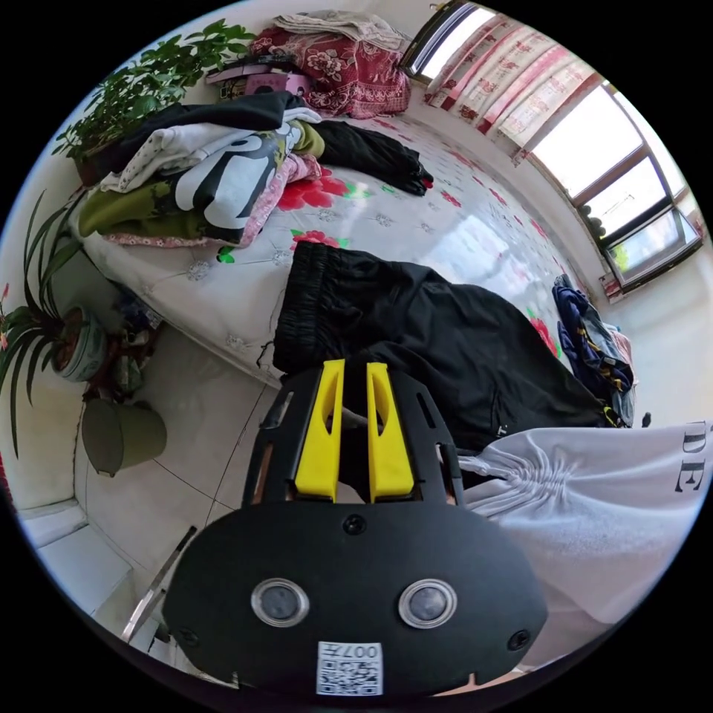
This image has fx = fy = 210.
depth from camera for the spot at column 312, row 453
70 millimetres.
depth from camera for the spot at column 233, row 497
711 millimetres.
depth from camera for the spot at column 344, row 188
340 millimetres.
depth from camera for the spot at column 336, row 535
43 millimetres.
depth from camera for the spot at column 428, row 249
368 millimetres.
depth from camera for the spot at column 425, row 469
65 millimetres.
